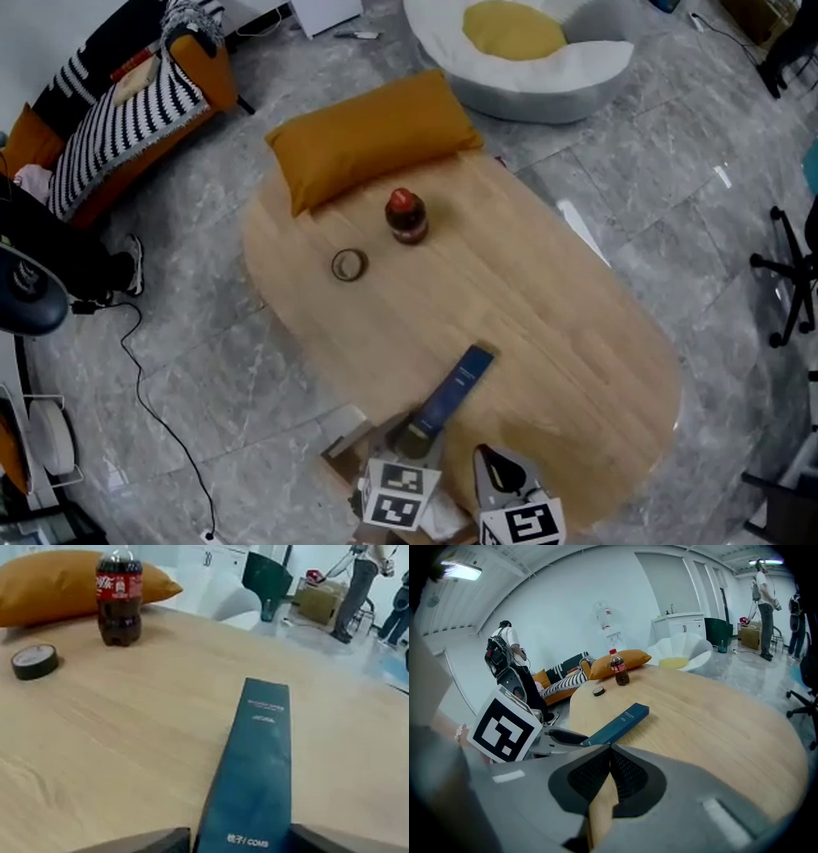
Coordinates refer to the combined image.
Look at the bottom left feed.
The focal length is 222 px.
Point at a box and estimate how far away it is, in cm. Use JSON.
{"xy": [252, 772], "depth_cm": 11.2}
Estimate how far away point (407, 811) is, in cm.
17.5
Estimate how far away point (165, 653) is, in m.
0.291
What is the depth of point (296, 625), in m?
2.547
